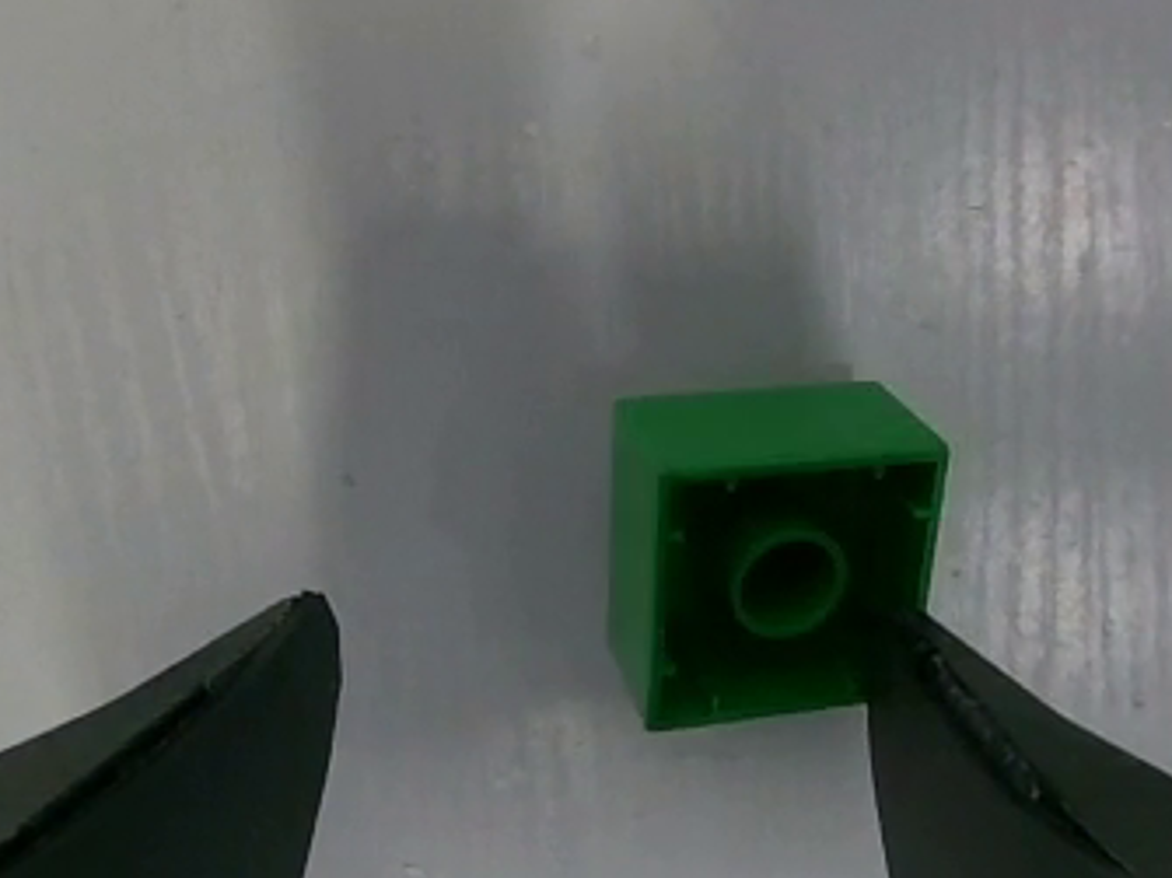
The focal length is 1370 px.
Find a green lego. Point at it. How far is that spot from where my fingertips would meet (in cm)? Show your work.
Where the fingertips would meet: at (598, 637), depth ≈ 14.9 cm
Green lego: at (771, 508), depth ≈ 14.7 cm
Forward = object depth − fingertip depth = 14.7 − 14.9 = -0.2 cm
Right of the fingertips ≈ 1.9 cm
Down from the fingertips ≈ -1.4 cm
Distance = √(forward² + right² + down²) = √((-0.2)² + 1.9² + (-1.4)²) = 2.4 cm
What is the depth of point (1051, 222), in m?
0.160
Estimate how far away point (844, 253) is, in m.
0.161
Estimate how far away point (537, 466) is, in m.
0.169
